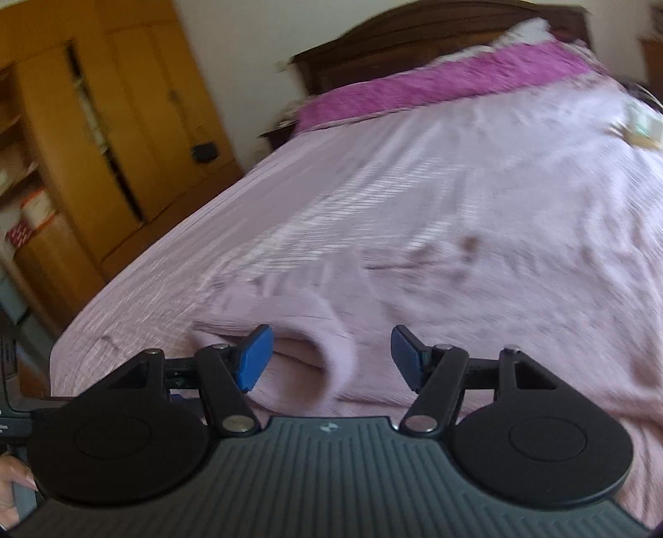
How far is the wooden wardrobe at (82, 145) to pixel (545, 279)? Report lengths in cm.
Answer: It's about 230.1 centimeters.
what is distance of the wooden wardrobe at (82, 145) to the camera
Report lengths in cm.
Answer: 143.7 centimeters, roughly.
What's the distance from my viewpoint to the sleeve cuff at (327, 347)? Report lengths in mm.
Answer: Depth: 223 millimeters.
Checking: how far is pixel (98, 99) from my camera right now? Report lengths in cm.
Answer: That's 147.3 centimeters.
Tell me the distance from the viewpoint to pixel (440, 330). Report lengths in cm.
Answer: Approximately 25.0 centimeters.
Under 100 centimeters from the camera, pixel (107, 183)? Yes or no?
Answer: No
